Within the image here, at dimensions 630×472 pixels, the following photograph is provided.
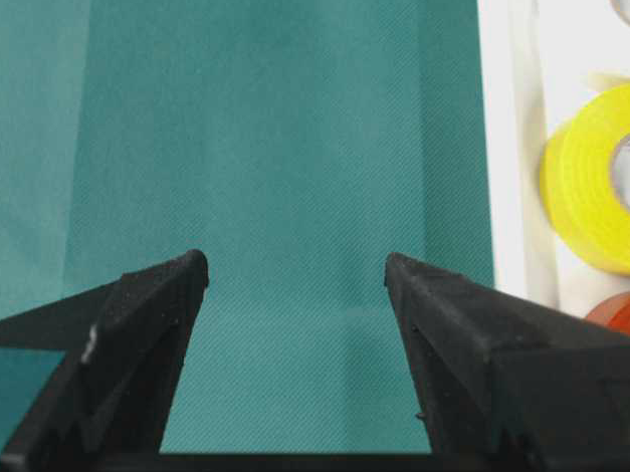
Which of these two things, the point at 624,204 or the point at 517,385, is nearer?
the point at 517,385

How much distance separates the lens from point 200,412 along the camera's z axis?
23.4cm

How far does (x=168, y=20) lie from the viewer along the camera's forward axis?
0.257 meters

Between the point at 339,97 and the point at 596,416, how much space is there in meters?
0.199

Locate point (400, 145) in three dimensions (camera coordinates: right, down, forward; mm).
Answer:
(34, -36, 260)

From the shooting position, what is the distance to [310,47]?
0.860 feet

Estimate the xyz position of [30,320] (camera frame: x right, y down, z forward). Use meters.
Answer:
(-0.044, 0.013, 0.100)

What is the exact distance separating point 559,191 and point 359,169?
7.6 centimetres

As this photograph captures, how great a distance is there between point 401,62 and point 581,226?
0.095m

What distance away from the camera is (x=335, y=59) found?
0.263 m

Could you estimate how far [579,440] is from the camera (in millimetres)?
77

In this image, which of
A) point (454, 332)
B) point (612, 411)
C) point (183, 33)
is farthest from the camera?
point (183, 33)

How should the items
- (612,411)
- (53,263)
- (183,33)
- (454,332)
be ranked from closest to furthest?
(612,411)
(454,332)
(53,263)
(183,33)

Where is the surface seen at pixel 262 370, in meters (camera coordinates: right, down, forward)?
(-0.019, 0.049, 0.239)

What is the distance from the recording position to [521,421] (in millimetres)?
80

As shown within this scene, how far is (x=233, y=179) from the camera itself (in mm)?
250

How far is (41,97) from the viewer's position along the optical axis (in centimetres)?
24.6

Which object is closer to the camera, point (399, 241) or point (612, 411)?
point (612, 411)

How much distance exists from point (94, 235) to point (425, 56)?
0.148m

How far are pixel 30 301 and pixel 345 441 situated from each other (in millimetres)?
125

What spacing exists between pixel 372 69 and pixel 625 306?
132mm

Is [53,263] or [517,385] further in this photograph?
[53,263]

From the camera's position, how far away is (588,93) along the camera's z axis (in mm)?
271
